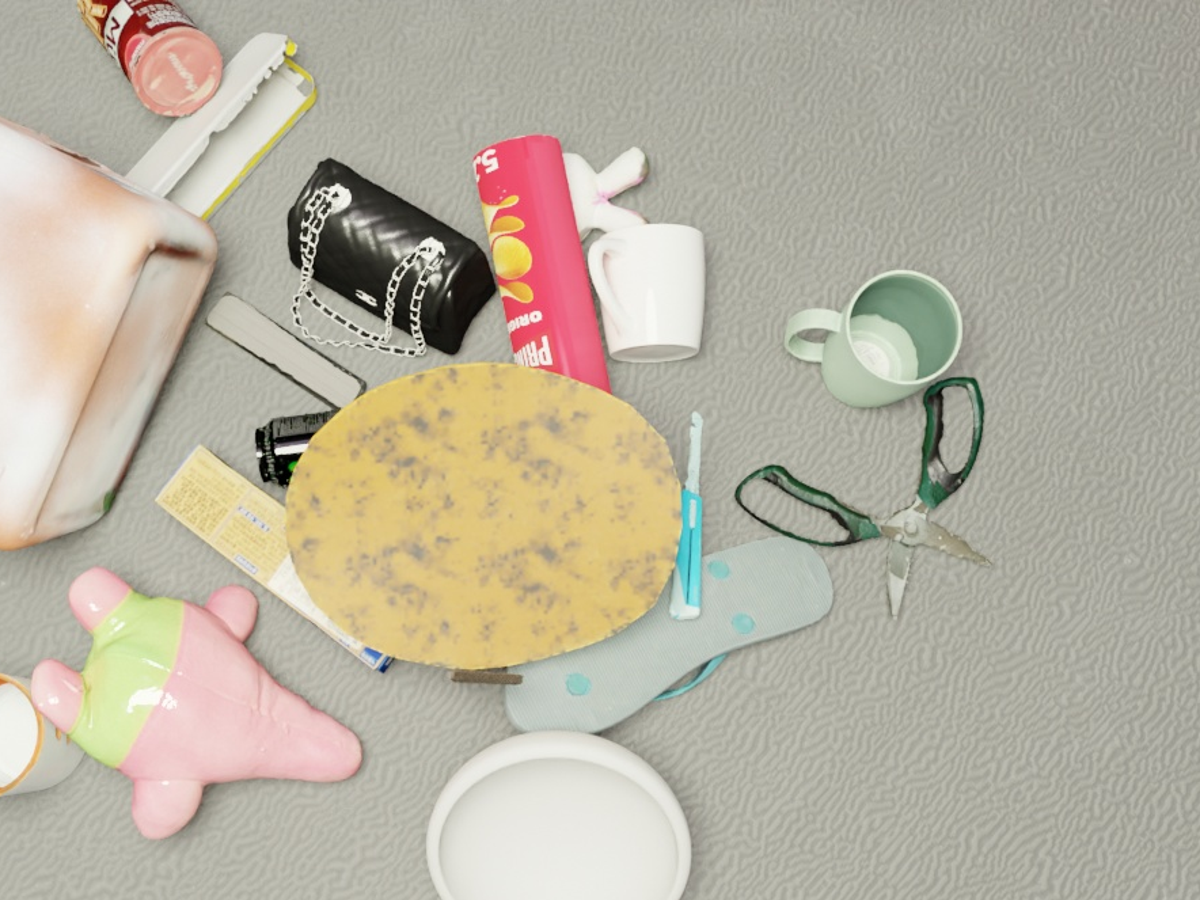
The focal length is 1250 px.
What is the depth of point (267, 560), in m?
0.885
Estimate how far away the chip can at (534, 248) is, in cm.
92.8
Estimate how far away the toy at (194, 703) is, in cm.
87.2
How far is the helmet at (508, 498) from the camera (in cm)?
85.6
